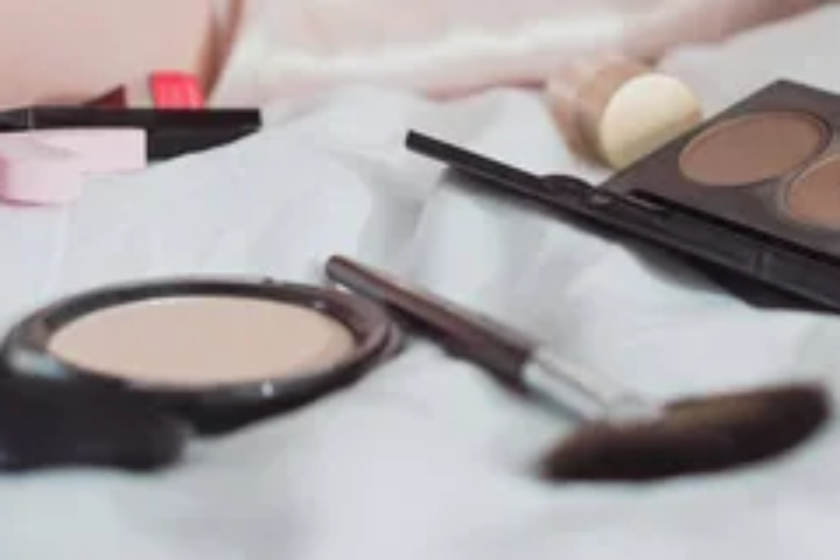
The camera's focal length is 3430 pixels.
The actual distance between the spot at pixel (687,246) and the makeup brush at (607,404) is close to 8.2 centimeters.
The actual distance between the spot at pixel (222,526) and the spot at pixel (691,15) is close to 32.6 centimeters.
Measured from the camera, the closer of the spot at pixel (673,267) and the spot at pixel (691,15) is the spot at pixel (673,267).
